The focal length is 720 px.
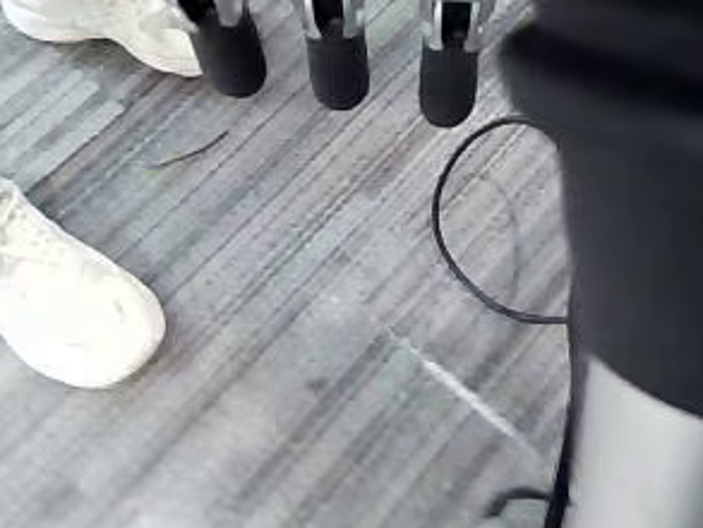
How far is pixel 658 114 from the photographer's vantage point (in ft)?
0.193

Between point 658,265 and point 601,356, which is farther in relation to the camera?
point 601,356

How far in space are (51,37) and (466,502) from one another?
599mm

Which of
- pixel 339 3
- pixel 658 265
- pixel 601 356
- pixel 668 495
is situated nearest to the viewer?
pixel 658 265

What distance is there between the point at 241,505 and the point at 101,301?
0.201 meters

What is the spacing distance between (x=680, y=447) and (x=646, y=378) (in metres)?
0.035

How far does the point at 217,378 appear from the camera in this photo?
61.8 cm

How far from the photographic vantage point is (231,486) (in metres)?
0.583

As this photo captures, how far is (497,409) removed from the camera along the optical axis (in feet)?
1.827

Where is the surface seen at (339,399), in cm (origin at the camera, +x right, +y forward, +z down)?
(-0.8, 58.9, 10.7)

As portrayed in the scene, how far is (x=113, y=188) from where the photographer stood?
2.320 feet

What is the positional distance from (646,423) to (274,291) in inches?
21.01

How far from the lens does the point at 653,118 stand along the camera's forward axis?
0.195 ft

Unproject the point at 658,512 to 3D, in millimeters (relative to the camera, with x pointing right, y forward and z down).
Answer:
(55, 125, 44)

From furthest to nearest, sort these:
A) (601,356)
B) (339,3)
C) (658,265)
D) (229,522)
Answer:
(229,522)
(339,3)
(601,356)
(658,265)

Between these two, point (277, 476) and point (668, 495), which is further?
point (277, 476)

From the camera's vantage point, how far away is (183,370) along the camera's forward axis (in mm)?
626

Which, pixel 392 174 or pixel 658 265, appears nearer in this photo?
pixel 658 265

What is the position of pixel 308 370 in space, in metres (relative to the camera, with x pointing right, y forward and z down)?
(-0.033, 0.603, 0.086)

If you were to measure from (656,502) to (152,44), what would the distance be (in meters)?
0.689

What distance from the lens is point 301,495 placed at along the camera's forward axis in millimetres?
568

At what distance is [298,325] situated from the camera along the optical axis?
2.033 feet

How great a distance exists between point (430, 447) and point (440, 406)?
32 millimetres
